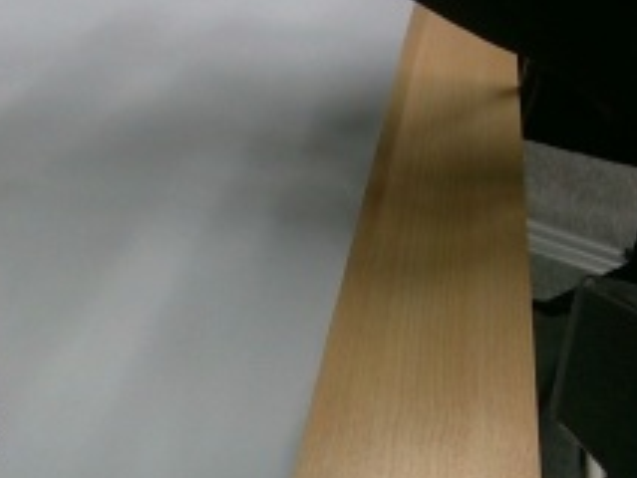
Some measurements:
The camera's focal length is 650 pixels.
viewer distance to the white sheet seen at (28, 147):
9.3 in
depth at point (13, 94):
10.3 in
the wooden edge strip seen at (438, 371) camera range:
9.1 in
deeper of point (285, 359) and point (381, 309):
Point (381, 309)
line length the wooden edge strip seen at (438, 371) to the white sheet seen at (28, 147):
6.8 in
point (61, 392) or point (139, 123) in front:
Point (61, 392)
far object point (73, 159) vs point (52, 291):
Point (73, 159)
